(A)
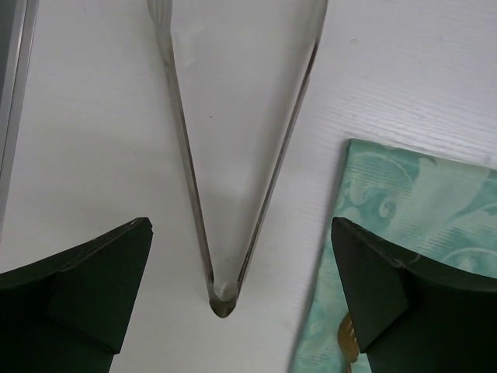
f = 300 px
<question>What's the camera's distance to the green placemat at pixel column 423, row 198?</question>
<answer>approximately 22.0 cm</answer>
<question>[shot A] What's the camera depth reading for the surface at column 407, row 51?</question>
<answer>approximately 21.7 cm</answer>
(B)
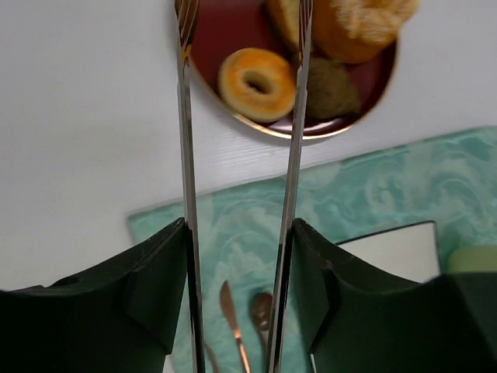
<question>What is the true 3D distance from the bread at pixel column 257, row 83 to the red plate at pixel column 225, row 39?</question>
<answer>approximately 7.9 cm</answer>
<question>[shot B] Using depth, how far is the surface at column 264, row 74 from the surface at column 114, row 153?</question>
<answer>approximately 19.8 cm</answer>
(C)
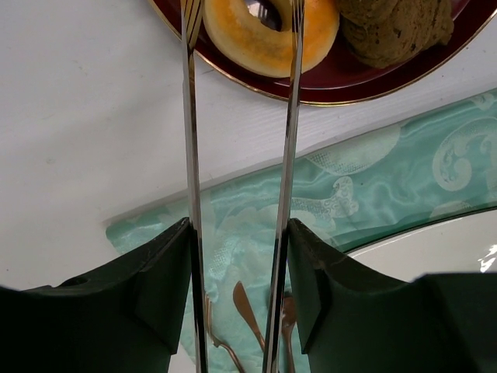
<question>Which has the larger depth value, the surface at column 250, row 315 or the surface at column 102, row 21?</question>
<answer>the surface at column 250, row 315</answer>
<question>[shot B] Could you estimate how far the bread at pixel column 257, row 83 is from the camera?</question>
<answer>approximately 36.6 cm</answer>
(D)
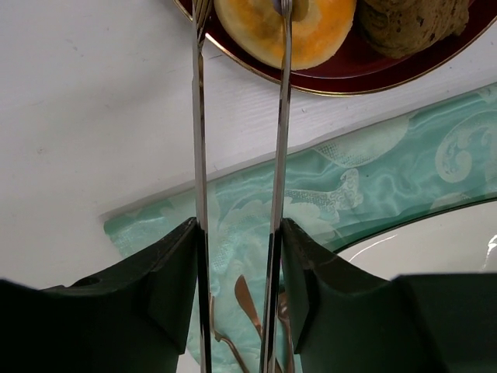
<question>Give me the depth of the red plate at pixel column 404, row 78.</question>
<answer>approximately 23.2 cm</answer>
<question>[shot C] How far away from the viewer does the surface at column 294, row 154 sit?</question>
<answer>approximately 26.8 cm</answer>
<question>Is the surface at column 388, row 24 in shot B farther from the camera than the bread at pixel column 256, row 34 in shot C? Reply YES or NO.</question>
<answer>YES</answer>
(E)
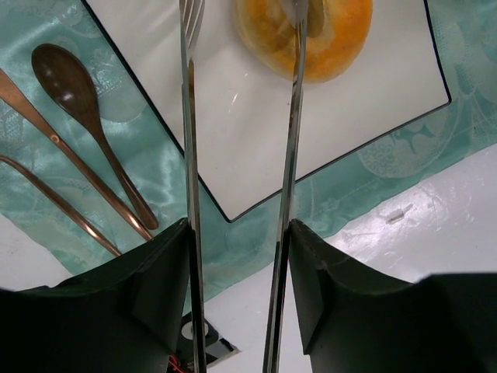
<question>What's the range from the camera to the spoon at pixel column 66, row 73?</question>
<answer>approximately 20.5 cm</answer>
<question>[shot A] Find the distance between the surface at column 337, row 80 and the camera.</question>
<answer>approximately 22.4 cm</answer>
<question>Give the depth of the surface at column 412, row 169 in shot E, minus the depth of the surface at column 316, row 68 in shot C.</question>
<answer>4.2 cm</answer>
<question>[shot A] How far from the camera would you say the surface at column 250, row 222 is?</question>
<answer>approximately 24.1 cm</answer>
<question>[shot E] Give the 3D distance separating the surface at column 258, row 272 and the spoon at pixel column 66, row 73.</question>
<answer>approximately 24.4 cm</answer>
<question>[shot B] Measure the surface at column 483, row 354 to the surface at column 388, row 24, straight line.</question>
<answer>approximately 39.8 cm</answer>
